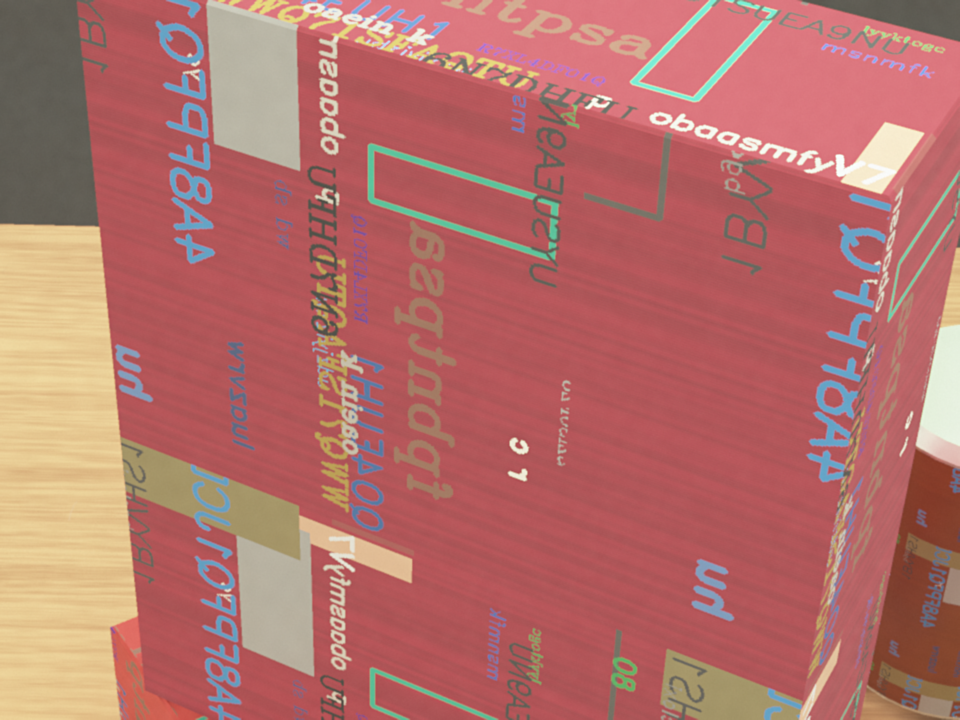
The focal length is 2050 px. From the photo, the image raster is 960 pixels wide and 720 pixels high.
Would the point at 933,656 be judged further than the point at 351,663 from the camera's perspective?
Yes

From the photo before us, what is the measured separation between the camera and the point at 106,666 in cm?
67.2

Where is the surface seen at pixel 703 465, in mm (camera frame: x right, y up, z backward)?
(43, -21, -400)

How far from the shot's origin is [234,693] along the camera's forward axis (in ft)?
1.691

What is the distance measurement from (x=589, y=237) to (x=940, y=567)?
28.2 cm

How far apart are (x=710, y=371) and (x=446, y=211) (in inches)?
2.34

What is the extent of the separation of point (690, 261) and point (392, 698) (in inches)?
6.27

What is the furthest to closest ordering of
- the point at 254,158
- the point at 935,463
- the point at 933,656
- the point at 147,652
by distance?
the point at 933,656 → the point at 935,463 → the point at 147,652 → the point at 254,158

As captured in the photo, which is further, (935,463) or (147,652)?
(935,463)

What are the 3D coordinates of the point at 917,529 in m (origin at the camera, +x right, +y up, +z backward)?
(0.132, -0.051, -0.622)

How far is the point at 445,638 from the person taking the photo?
0.465 meters

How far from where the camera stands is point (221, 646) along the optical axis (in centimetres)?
50.7

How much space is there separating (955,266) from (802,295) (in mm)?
526

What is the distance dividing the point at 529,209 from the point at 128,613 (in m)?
0.350

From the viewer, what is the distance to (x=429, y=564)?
0.454 metres

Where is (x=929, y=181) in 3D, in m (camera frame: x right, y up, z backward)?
(0.081, 0.032, -0.372)

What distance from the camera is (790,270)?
36.5 centimetres

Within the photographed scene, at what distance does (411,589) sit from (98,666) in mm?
242

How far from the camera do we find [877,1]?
992 mm

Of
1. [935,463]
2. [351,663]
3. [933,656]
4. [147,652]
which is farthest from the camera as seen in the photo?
[933,656]

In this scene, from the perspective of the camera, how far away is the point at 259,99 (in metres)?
0.404

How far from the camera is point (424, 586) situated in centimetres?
45.9
